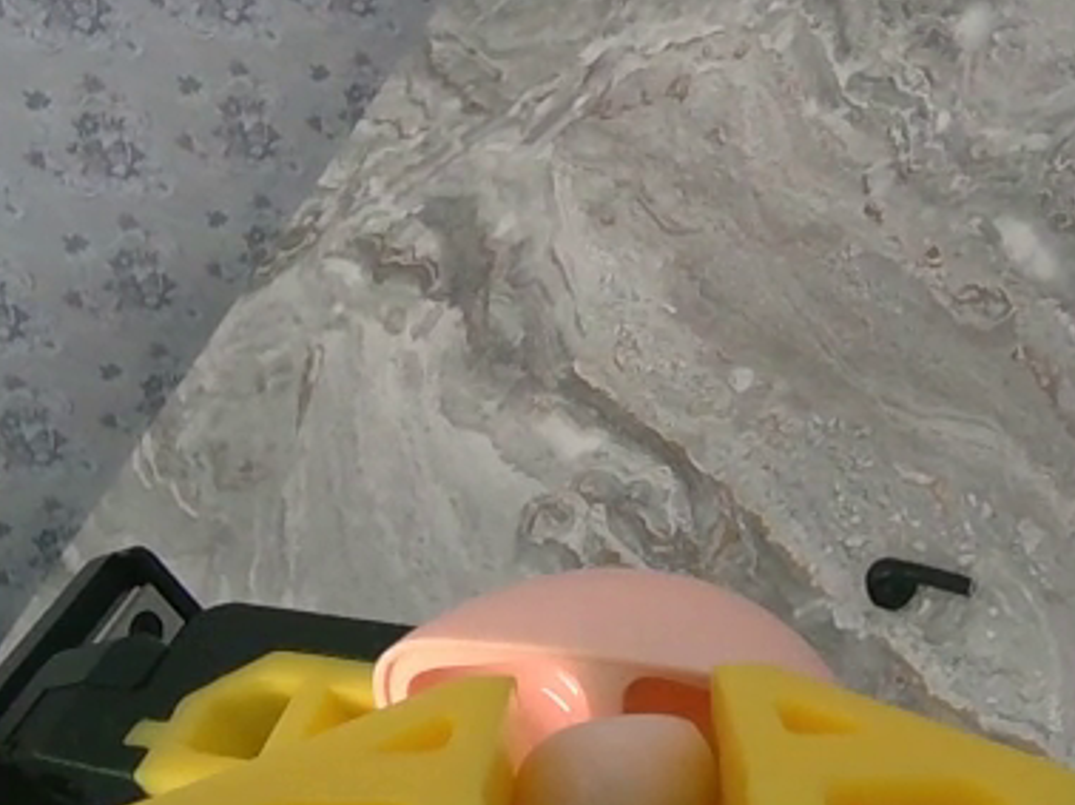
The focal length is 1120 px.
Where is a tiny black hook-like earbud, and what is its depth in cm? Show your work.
Position in the image: (917, 584)
Edge pixels: (865, 584), (971, 584)
Apparent span = 971 - 865 = 106 px
Real span: about 3.2 cm
Distance from the camera = focal length * real span / apparent span = 1120 * 3.2 / 106 = 33.8 cm
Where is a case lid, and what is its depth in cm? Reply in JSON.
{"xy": [595, 627], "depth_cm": 9.5}
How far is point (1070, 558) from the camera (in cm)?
32.8
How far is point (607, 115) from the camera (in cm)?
54.9
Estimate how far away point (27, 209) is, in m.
0.624
